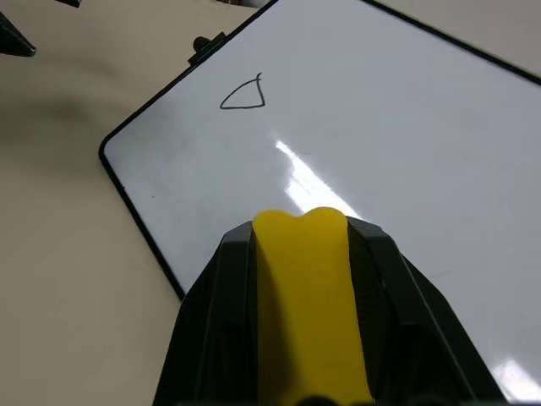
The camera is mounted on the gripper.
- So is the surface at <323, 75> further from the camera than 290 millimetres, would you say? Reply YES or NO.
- NO
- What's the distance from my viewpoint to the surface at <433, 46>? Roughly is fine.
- 18 centimetres
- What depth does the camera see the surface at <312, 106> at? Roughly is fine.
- 19 centimetres
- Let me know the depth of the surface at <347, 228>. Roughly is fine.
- 9 centimetres
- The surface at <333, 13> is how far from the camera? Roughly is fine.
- 21 centimetres
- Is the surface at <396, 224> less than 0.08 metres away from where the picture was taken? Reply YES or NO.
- NO
